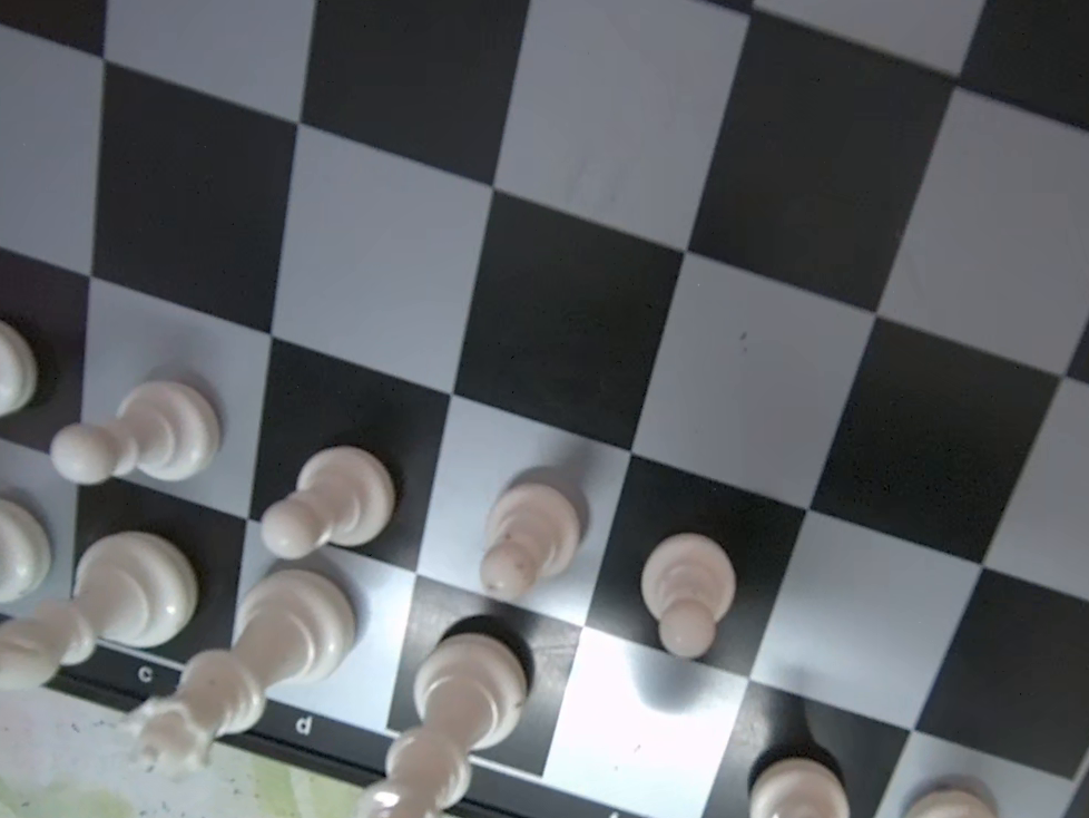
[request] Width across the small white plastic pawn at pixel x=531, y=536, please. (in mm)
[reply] about 15 millimetres
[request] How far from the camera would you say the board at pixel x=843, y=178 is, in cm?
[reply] about 11.5 centimetres
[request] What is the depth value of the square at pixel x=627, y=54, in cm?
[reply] about 11.2 centimetres
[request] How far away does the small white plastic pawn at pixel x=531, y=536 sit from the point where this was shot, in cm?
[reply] about 11.8 centimetres
